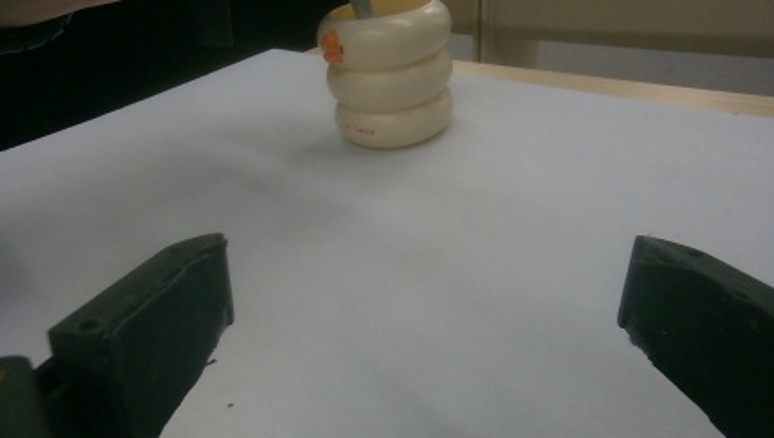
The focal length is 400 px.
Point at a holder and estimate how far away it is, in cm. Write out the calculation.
Position in the image: (393, 77)
Endpoints: (327, 74), (449, 74)
Span in pixels = 449 - 327 = 122 px
True span ≈ 9.5 cm
Depth = focal length × true span / span in pixels = 400 × 9.5 / 122 = 31.1 cm
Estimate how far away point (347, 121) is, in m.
0.324
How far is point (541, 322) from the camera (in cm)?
18.6
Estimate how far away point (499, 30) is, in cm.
170.2
